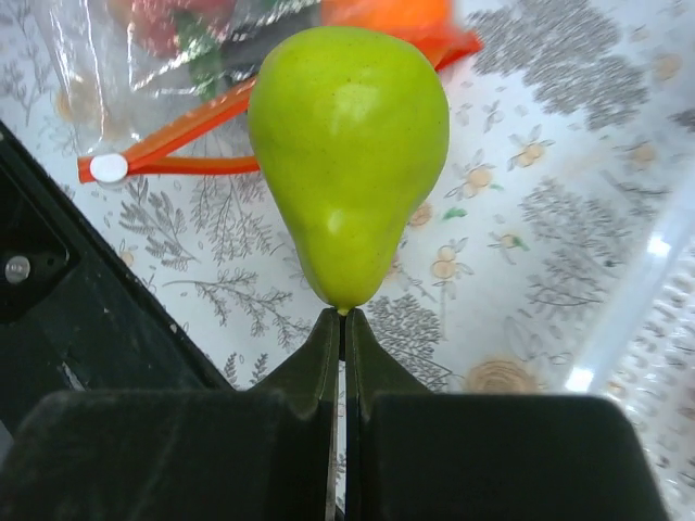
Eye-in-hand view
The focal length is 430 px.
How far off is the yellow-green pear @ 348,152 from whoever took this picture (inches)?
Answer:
5.0
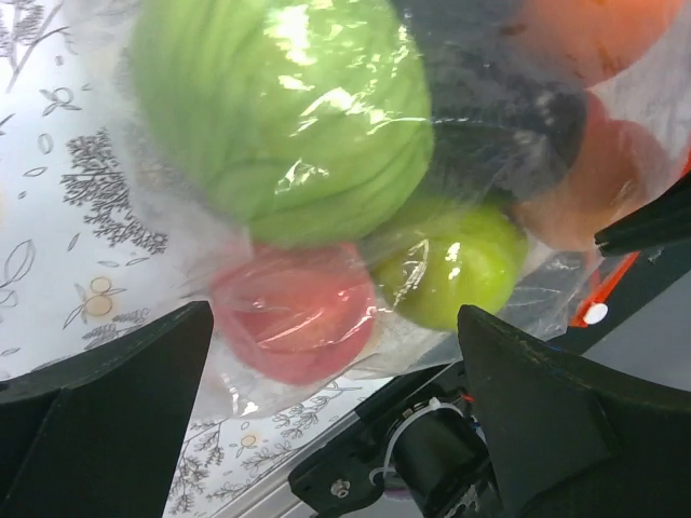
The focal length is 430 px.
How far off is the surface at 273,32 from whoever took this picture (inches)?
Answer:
4.8
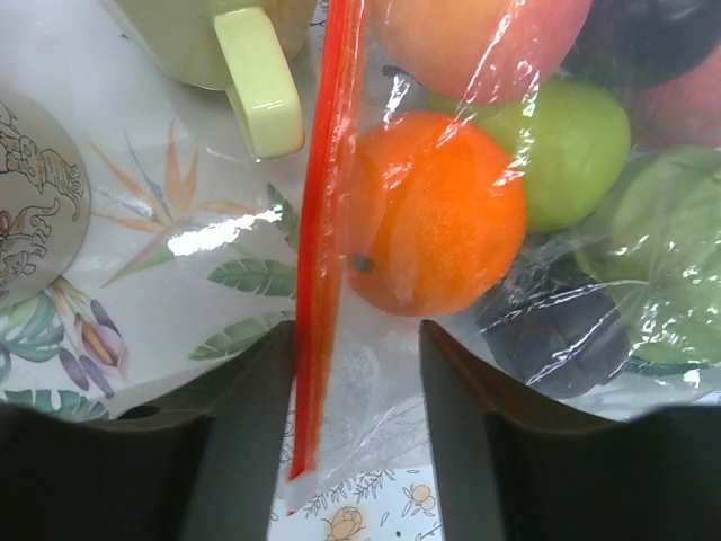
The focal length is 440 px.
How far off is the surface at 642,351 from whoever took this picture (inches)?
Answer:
7.1
